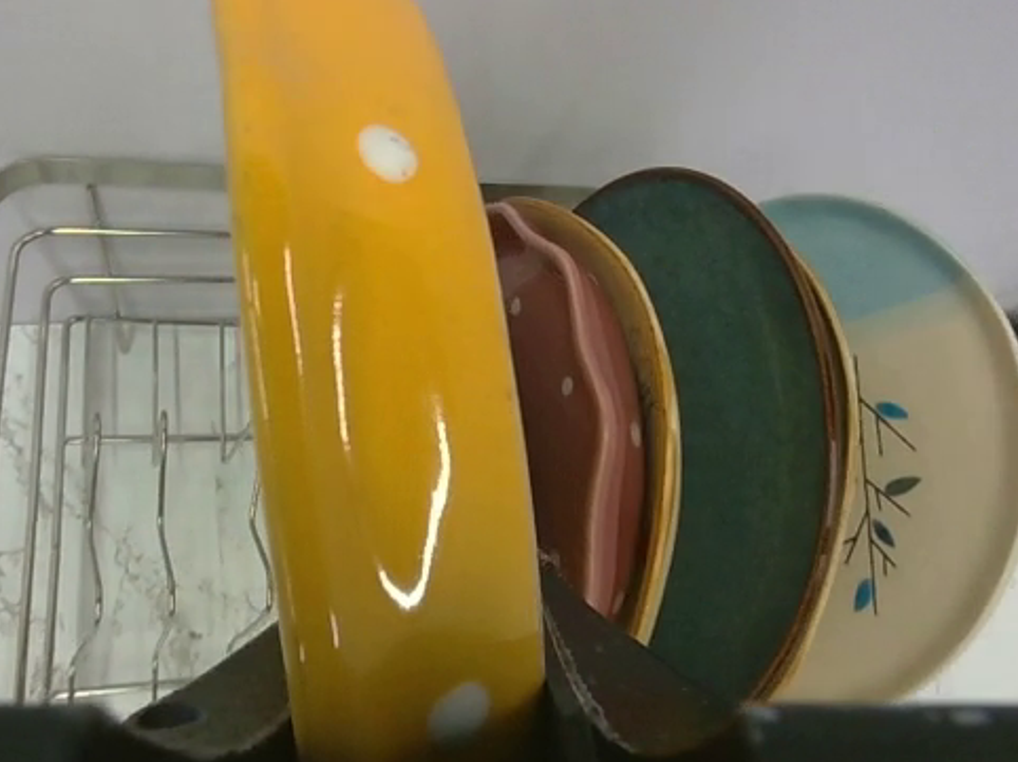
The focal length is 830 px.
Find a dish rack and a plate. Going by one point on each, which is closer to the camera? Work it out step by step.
Dish rack: at (102, 551), depth ≈ 36.8 cm
Plate: at (932, 541), depth ≈ 27.1 cm
Compare the depths: 27.1 < 36.8
Closer to the camera: plate
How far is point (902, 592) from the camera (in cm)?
27.8
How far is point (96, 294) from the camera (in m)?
0.385
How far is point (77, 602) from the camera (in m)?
0.357
